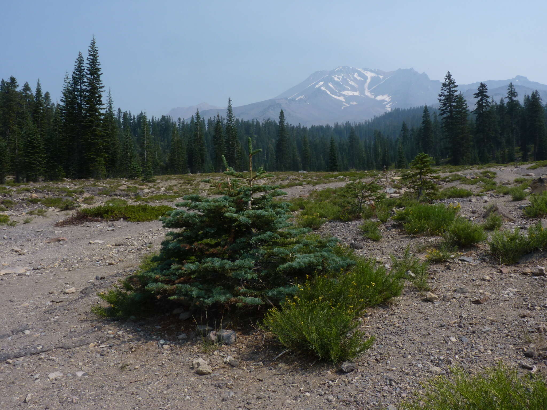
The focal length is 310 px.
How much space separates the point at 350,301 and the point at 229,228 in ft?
6.88

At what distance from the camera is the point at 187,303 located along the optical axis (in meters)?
4.67

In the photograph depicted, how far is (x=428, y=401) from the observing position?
7.65 feet

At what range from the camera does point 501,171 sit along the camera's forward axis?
958 inches

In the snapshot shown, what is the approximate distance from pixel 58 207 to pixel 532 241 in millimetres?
20792

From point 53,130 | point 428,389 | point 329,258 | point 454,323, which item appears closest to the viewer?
point 428,389

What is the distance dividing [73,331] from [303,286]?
3.45m

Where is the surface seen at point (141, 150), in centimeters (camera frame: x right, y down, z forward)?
(-2877, -1180, 6812)

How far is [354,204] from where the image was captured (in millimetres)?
11141

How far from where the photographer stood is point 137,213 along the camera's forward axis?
48.6 ft

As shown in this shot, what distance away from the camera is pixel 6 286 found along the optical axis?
699 centimetres

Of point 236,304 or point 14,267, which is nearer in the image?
point 236,304

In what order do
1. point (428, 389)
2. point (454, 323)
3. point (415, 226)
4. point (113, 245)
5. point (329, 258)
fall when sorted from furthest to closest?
point (113, 245), point (415, 226), point (329, 258), point (454, 323), point (428, 389)

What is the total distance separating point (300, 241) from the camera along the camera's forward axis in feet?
16.0

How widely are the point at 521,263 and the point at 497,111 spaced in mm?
93163

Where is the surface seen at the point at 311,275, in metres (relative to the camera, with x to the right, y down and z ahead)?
(0.57, 1.05, 4.65)

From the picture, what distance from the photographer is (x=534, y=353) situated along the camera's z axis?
3.00 meters

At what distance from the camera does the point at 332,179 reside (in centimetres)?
3322

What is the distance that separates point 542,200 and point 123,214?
1546cm

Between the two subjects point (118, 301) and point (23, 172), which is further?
point (23, 172)

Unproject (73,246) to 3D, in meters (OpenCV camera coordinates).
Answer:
(-6.57, 1.38, 10.27)

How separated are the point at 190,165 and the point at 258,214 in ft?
254

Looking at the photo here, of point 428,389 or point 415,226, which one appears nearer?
point 428,389
